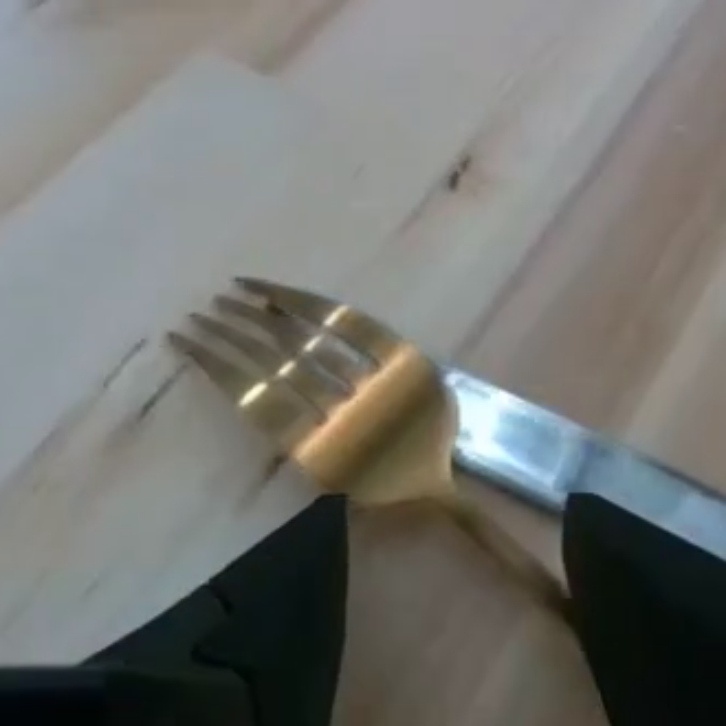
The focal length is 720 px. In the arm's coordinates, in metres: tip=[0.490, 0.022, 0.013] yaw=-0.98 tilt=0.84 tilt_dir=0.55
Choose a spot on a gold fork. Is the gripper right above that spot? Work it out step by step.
Gold fork: at (328, 381)
Where the gripper would land: (448, 548)
Offset right in the image ≈ -0.020 m
Offset up in the image ≈ 0.023 m
Image right, in the arm's axes = (cos(yaw), sin(yaw)) = (cos(-0.98), sin(-0.98)) = (0.557, -0.830)
Image up, in the arm's axes = (-sin(yaw), cos(yaw)) = (0.830, 0.557)
Move = offset right × image right + offset up × image up = -0.020 × (0.557, -0.830) + 0.023 × (0.830, 0.557) = (0.008, 0.029) m
Target = tip + move = (0.490, 0.022) + (0.008, 0.029) = (0.498, 0.051) m
Distance to move = √(0.008² + 0.029²) = 0.030 m
Lined up (within 0.02 m)? 0.030 ≥ 0.02, so no
